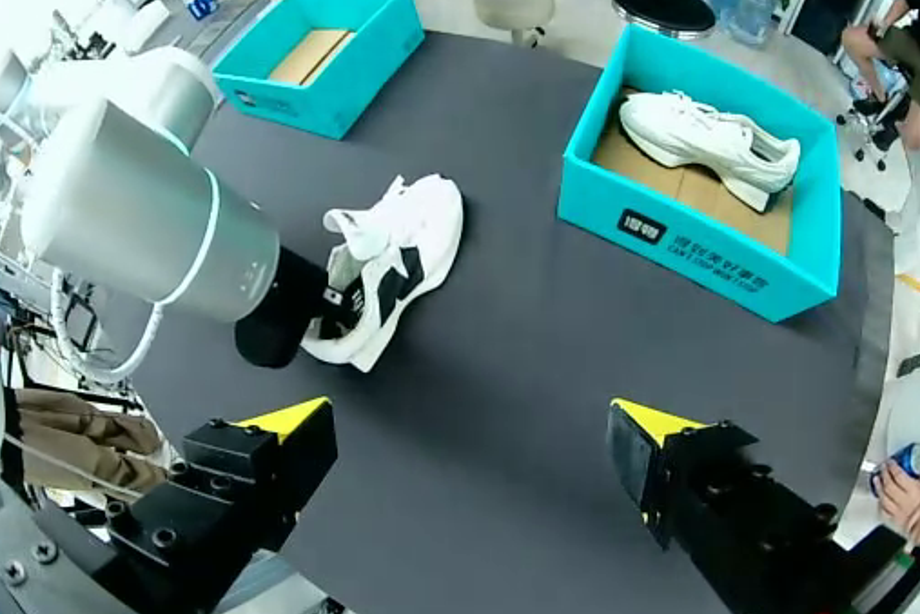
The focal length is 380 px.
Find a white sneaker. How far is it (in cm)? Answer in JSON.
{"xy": [394, 257], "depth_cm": 45.2}
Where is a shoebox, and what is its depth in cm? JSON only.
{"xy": [773, 260], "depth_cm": 32.1}
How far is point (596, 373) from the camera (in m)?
0.45
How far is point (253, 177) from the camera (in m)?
0.64
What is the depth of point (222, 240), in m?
0.20
